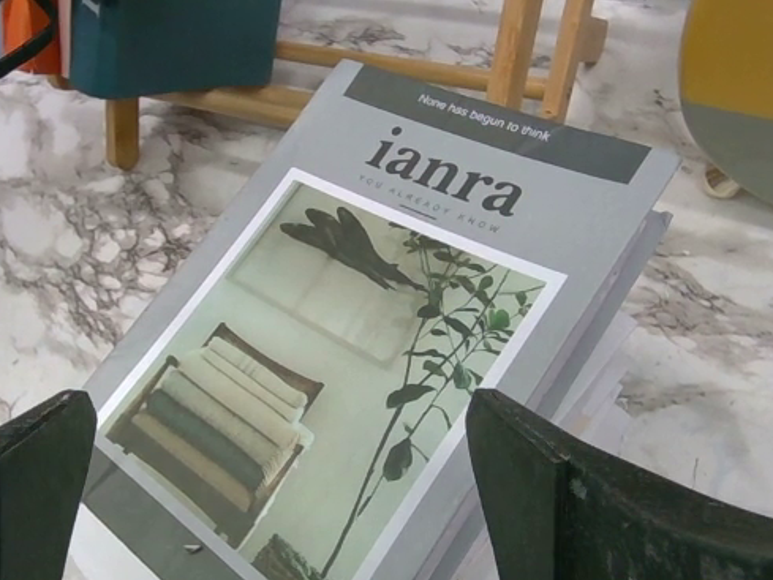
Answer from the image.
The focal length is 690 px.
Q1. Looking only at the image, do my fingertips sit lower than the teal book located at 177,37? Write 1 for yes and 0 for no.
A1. 1

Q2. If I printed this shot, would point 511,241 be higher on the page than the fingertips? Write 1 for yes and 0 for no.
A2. 1

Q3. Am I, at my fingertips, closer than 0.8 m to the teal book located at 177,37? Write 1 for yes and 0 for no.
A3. 1

